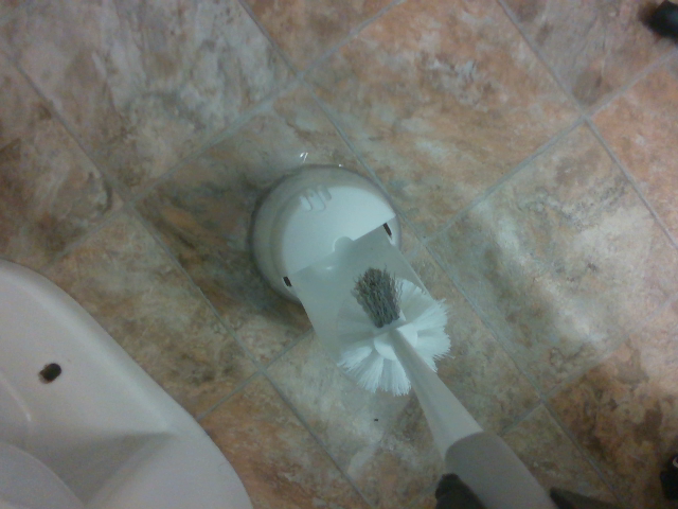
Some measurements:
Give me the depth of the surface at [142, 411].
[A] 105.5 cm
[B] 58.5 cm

[B] 58.5 cm

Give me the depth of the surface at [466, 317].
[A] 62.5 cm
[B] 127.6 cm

[A] 62.5 cm

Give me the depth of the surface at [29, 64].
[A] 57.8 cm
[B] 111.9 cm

[A] 57.8 cm

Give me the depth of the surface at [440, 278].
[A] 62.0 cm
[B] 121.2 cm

[A] 62.0 cm

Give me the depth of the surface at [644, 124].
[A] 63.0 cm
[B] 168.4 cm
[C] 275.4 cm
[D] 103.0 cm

[A] 63.0 cm

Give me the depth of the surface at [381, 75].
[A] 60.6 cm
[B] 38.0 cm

[A] 60.6 cm

